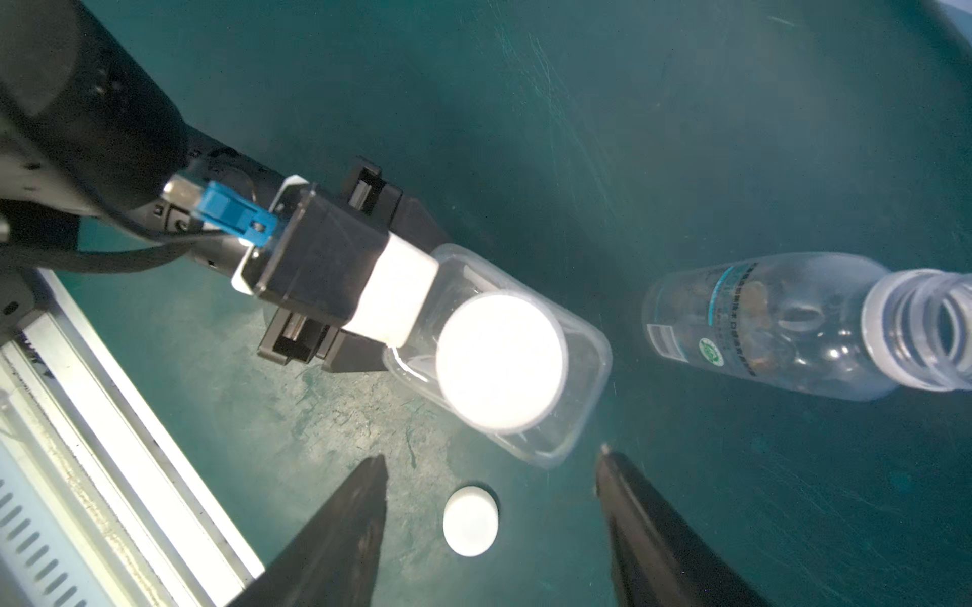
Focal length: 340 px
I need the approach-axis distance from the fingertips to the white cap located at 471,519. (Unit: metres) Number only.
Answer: 0.085
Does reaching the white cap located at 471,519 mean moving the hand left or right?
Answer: left
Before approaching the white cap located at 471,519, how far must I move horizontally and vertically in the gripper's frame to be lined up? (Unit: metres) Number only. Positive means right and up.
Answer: [-0.012, -0.161]
